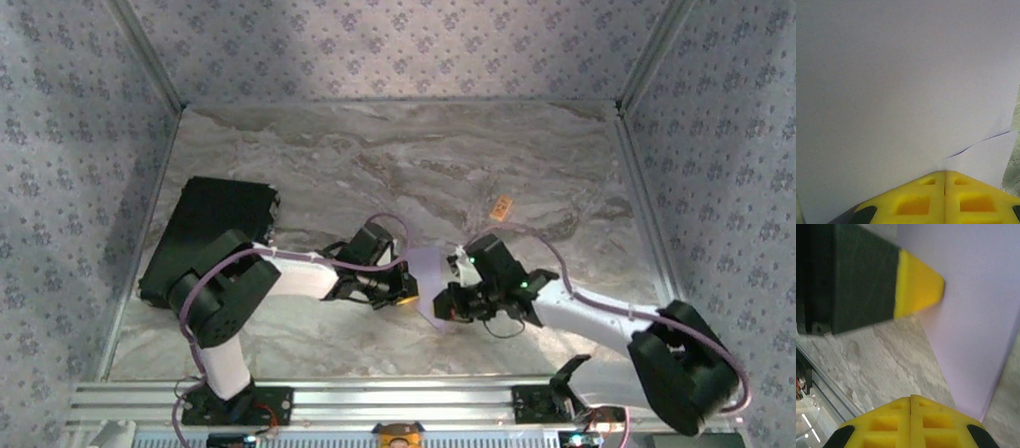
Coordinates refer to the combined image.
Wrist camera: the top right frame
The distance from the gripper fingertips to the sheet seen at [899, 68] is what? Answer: 0.057m
